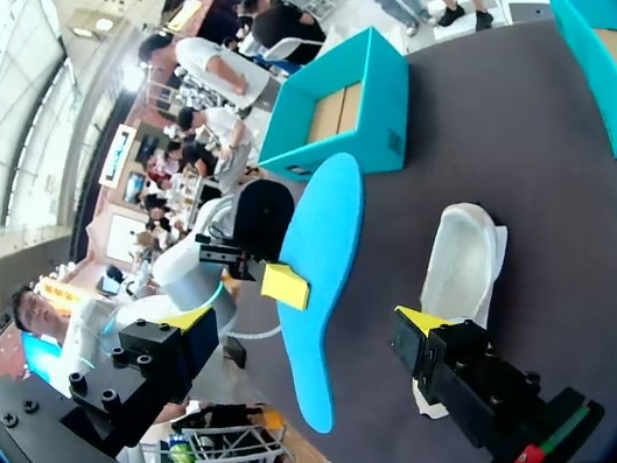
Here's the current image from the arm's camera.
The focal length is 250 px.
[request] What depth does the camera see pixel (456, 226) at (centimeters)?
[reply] Around 24.7 centimeters
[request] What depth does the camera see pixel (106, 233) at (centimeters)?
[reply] Around 485.3 centimeters
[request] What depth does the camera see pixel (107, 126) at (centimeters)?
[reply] Around 442.0 centimeters
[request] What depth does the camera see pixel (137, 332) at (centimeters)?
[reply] Around 6.2 centimeters
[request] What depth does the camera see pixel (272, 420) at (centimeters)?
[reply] Around 161.3 centimeters
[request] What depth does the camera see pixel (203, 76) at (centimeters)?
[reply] Around 122.0 centimeters
